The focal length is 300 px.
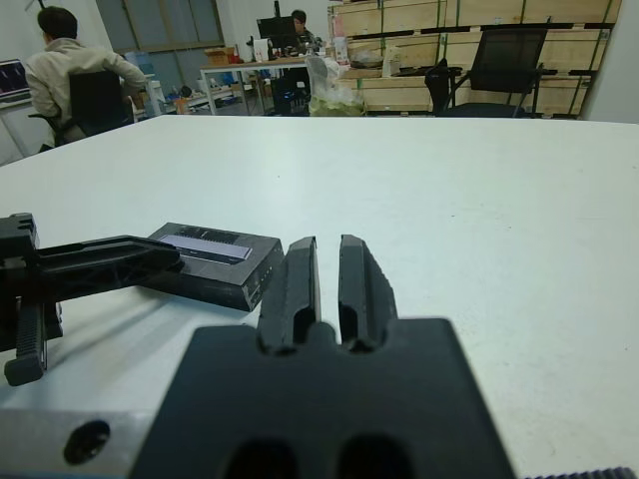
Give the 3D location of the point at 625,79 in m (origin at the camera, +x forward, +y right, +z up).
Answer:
(1.748, 1.833, 1.097)

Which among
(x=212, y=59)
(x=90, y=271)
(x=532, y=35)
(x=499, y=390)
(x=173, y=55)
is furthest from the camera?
(x=173, y=55)

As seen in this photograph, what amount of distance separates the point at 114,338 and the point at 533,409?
0.24m

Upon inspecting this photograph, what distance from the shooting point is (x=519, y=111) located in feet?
6.07

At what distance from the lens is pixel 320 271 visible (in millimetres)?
228

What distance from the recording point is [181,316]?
20.1 centimetres

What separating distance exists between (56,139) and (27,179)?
1739mm

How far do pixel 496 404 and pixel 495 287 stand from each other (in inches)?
3.41

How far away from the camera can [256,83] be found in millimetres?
3816

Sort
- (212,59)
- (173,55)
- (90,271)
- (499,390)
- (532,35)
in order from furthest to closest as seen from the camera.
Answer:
(173,55) → (212,59) → (532,35) → (90,271) → (499,390)

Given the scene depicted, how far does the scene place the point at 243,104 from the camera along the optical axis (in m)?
3.98

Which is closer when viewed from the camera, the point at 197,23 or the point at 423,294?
the point at 423,294

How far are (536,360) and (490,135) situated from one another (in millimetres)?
441

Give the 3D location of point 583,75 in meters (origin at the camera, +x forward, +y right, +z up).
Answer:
(1.946, 1.716, 1.224)

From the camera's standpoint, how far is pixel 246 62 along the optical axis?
10.285 ft

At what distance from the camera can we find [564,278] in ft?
0.67

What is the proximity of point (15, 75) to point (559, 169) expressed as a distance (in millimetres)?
2857

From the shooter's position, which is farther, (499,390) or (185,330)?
(185,330)

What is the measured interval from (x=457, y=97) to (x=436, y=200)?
237.0cm

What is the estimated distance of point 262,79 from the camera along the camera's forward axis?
12.484 feet

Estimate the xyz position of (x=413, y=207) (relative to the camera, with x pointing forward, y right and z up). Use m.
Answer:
(0.307, 0.087, 0.051)

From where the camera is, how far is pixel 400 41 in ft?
7.87

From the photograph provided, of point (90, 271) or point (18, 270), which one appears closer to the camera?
point (18, 270)
